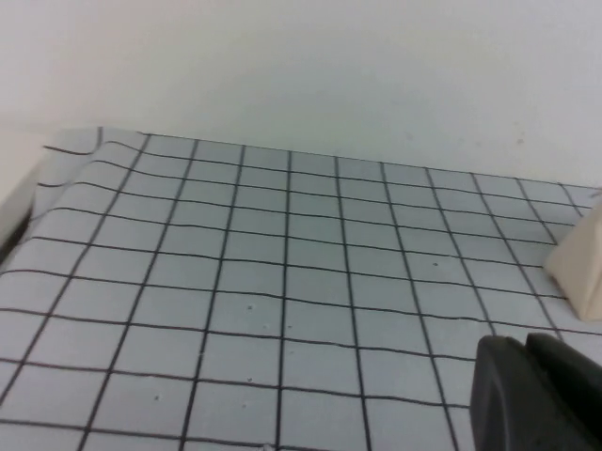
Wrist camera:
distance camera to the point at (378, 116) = 58 cm.
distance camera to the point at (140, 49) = 55 cm.
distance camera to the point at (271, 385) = 34 cm.
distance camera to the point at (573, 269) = 44 cm.
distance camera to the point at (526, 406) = 8 cm.
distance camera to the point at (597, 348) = 40 cm.
